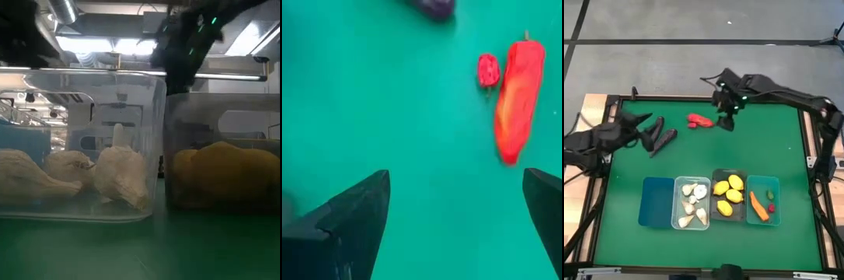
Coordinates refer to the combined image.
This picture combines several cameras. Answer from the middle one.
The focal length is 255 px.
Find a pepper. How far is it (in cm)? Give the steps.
Position in the image: (518, 101)
Edge pixels: (504, 162), (531, 40)
Apparent size = √((531 - 504)² + (162 - 40)²) = 125 px
Actual size ≈ 13.1 cm
Distance from the camera = focal length × actual size / apparent size = 255 × 13.1 / 125 = 26.7 cm
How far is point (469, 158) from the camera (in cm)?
28.9
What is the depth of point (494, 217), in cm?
27.5
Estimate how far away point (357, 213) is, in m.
0.071
